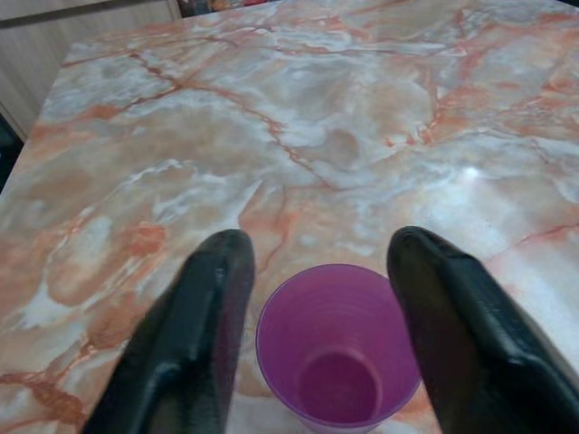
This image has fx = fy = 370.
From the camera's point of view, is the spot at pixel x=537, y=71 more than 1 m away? Nope.
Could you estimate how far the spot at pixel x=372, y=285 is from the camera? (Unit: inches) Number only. 7.2
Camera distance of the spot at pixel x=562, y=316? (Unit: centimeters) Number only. 24.3
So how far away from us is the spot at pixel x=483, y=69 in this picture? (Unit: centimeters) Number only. 48.5
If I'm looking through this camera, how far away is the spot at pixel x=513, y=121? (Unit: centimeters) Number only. 39.8
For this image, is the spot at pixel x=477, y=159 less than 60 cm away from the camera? Yep.
